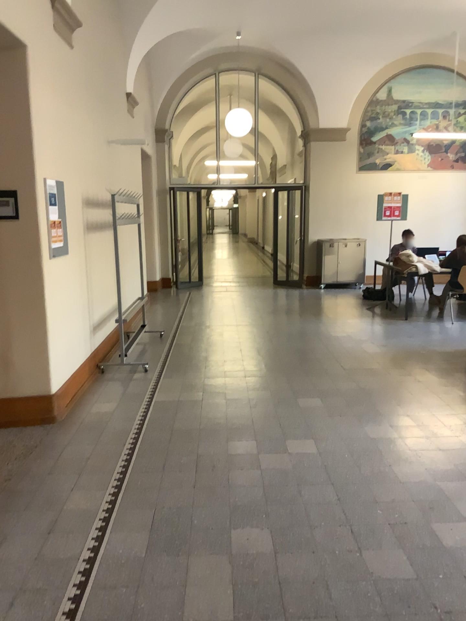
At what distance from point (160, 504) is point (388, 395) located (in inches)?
91.5

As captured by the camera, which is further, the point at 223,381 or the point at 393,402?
the point at 223,381

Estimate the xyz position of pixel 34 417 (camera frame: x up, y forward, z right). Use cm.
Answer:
(-85, 386, -148)

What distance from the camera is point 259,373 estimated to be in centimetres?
491

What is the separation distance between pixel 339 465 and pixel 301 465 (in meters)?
0.24

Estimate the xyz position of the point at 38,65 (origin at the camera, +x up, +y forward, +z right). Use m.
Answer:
(1.69, 3.67, -1.37)

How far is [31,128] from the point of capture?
3.59 meters

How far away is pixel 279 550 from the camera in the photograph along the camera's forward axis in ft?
7.86

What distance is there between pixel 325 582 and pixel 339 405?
6.67 feet

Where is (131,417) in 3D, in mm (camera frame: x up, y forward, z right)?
(-867, 3941, -770)

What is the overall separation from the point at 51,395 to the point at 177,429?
101cm

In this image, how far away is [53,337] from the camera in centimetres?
394

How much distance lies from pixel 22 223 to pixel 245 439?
86.5 inches

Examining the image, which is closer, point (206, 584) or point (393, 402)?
point (206, 584)

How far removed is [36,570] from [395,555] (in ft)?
5.27

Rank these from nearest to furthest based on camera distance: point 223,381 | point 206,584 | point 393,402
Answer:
point 206,584 < point 393,402 < point 223,381

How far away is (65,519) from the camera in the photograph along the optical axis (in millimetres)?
2646

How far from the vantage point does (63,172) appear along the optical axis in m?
4.15

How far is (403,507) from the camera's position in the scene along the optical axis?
8.96ft

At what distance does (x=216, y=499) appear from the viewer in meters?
2.81

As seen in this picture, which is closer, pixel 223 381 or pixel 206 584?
pixel 206 584

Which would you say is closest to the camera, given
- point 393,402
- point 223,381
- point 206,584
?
point 206,584

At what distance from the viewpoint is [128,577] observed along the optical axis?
223 cm
